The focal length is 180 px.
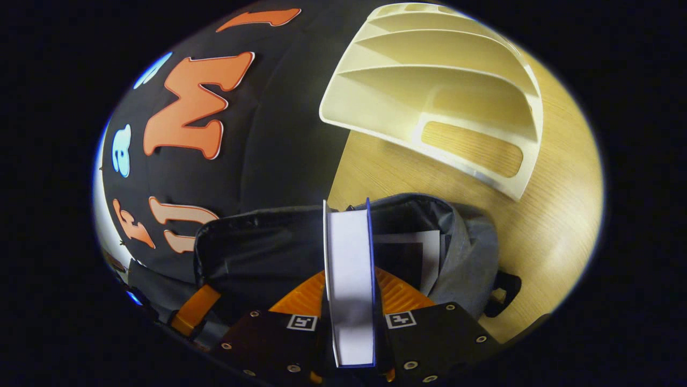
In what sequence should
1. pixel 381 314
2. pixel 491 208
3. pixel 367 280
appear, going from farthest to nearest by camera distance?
pixel 491 208, pixel 367 280, pixel 381 314

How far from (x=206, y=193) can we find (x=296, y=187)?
1.066 ft

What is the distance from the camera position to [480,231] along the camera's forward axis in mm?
155

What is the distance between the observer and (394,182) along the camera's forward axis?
34.7 cm

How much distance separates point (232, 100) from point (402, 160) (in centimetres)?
47.1

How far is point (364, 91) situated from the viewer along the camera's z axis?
0.678 ft

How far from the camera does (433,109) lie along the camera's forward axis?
8.54 inches

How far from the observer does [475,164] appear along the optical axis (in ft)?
0.598

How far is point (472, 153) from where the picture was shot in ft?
0.609

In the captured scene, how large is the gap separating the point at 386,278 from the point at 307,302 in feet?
0.205

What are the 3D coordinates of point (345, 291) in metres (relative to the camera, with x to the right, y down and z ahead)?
(0.000, 0.070, 0.099)

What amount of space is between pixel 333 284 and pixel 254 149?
1.572 feet

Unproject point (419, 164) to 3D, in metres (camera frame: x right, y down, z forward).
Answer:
(0.134, -0.070, 0.284)

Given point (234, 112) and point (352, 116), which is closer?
point (352, 116)

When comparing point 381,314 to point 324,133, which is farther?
point 324,133

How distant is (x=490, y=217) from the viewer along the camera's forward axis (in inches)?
6.42

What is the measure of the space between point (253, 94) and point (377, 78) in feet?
1.180

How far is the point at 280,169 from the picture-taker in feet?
1.692

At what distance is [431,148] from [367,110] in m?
0.125

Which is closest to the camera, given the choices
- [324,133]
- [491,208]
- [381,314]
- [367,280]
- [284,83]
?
[381,314]

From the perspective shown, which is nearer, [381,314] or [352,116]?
[381,314]

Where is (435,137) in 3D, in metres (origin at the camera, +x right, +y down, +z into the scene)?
(0.149, -0.114, 0.238)

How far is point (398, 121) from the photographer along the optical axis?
24.9 centimetres
